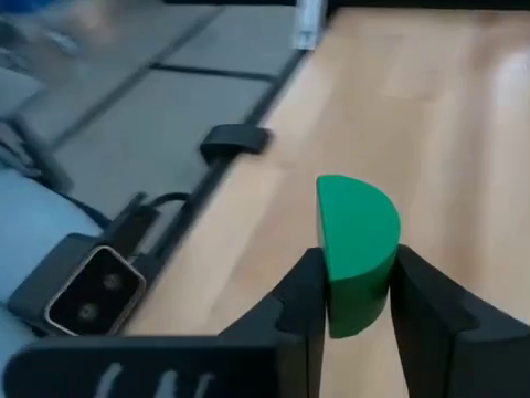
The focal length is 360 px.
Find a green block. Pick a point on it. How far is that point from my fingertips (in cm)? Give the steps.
Where the fingertips would meet: at (350, 261), depth ≈ 10.9 cm
Green block: at (353, 253), depth ≈ 8.7 cm
Ahead = object depth - fingertip depth = 8.7 - 10.9 = -2.2 cm
Right of the fingertips ≈ -0.1 cm
Down from the fingertips ≈ -0.6 cm
Straight-line distance = √(ahead² + right² + down²) = √((-2.2)² + (-0.1)² + (-0.6)²) = 2.3 cm
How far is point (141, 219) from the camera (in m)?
0.216
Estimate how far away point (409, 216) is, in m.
0.229
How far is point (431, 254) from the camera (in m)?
0.208
